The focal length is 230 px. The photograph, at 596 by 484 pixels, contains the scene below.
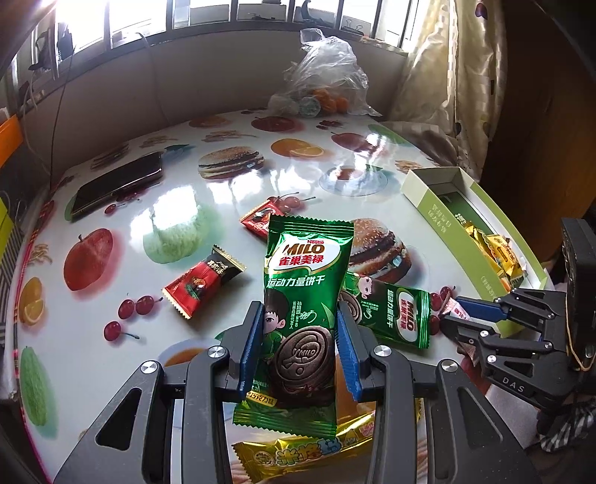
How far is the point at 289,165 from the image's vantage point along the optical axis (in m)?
0.29

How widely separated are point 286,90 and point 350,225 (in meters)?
0.40

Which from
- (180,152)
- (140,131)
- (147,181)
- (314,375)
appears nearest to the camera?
(314,375)

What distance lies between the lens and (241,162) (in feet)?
0.96

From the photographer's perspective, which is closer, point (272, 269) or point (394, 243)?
point (272, 269)

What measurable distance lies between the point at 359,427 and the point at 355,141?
40.9 cm

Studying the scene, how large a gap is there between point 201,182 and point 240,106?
0.31 m

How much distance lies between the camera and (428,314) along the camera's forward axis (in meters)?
0.17

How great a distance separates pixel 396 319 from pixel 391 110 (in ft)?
2.41

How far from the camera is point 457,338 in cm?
14.7

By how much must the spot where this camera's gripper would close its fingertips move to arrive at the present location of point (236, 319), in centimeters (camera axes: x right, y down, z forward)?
(-4.5, 1.8, 3.5)

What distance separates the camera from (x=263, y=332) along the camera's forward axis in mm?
108

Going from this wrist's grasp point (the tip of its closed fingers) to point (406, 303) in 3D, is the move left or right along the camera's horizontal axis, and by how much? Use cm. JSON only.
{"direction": "right", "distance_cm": 9.2}

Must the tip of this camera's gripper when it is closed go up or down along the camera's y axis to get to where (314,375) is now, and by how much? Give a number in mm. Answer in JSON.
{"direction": "down", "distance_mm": 23}

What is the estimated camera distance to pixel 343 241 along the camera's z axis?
0.436 ft

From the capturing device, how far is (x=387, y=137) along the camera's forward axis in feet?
1.32

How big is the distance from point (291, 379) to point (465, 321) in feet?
0.51

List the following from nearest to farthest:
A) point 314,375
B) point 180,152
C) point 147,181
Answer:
point 314,375 < point 147,181 < point 180,152

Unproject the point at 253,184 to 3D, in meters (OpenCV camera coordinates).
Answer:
(-0.051, -0.079, 0.264)

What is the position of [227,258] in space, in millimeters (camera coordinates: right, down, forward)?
(-58, 7, 188)

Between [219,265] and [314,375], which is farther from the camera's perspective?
[219,265]

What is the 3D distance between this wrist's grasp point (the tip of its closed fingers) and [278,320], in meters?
0.02

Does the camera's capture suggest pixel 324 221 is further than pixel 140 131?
No

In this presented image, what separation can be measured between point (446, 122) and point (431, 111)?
0.07m

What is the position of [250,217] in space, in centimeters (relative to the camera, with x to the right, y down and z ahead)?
(-4.5, -3.1, 21.9)

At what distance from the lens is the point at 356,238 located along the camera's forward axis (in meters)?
0.23

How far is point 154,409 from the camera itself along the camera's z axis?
47 millimetres
